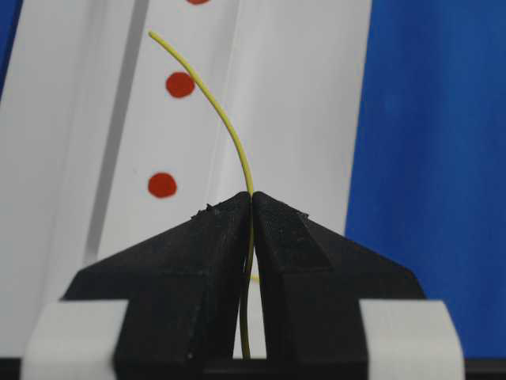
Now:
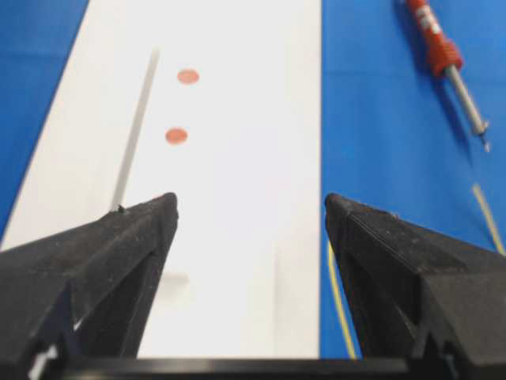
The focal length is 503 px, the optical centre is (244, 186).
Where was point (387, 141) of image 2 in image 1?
[453, 99]
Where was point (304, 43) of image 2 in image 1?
out of view
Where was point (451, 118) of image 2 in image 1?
out of view
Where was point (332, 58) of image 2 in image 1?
out of view
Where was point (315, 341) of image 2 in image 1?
hidden
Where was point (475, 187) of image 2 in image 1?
out of view
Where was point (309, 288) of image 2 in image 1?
hidden
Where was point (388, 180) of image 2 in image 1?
[446, 156]
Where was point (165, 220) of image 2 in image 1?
on the gripper
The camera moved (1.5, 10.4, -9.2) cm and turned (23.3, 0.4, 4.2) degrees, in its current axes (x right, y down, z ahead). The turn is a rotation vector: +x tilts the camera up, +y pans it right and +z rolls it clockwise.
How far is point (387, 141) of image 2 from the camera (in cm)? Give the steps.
Match in image 1: (453, 99)
Lens distortion: small
Without the rotation = (453, 99) rotated by (-23.3, -0.4, -4.2) degrees = (451, 291)
Shift in y = 291 − 141 = 150 px
Pixels from centre = 291 − 186 = 105 px
Depth = (focal length × move down − pixels from centre × move ahead) ÷ shift = (503 × 10.4 − 105 × (-9.2)) ÷ 150 = (5231.2 − (-966)) ÷ 150 = 6197.2 ÷ 150 = 41.3 cm
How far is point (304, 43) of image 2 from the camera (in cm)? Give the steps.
Match in image 1: out of view, so can't triangulate
Depth ≈ 47.5 cm
